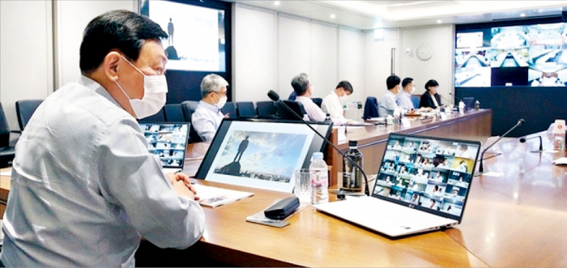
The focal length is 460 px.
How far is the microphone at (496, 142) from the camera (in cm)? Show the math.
Edges: (522, 118), (477, 174)
Actual size parallel to the image plane ≈ 35.2 cm
Size in the image = √((522 − 477)² + (174 − 118)²) = 72 px
Depth = focal length × actual size ÷ size in the image = 460 × 35.2 ÷ 72 = 224.9 cm
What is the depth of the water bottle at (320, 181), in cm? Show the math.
Edges: (317, 152), (320, 204)
Actual size parallel to the image plane ≈ 16.8 cm
Size in the image = √((320 − 317)² + (204 − 152)²) = 52 px
Depth = focal length × actual size ÷ size in the image = 460 × 16.8 ÷ 52 = 148.6 cm
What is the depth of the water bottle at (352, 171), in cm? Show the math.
Edges: (353, 140), (353, 192)
Actual size parallel to the image plane ≈ 18.8 cm
Size in the image = 192 − 140 = 52 px
Depth = focal length × actual size ÷ size in the image = 460 × 18.8 ÷ 52 = 166.3 cm
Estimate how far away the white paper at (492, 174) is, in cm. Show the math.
Edges: (483, 173), (503, 175)
Actual size parallel to the image plane ≈ 9.6 cm
Size in the image = √((503 − 483)² + (175 − 173)²) = 20 px
Depth = focal length × actual size ÷ size in the image = 460 × 9.6 ÷ 20 = 220.8 cm
